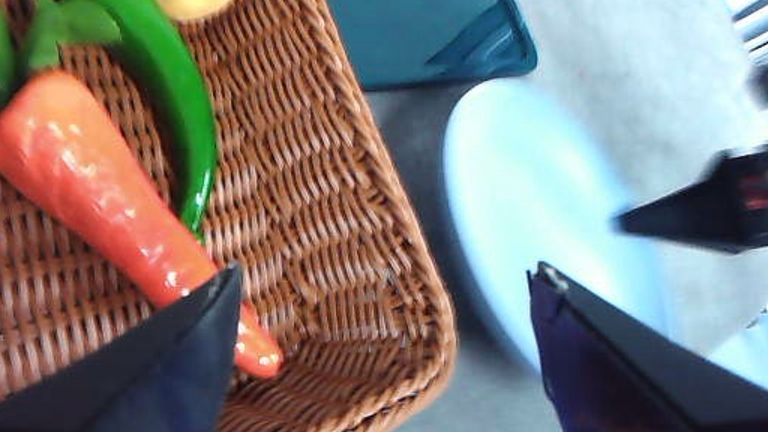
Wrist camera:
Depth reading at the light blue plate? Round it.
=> Around 0.47 meters.
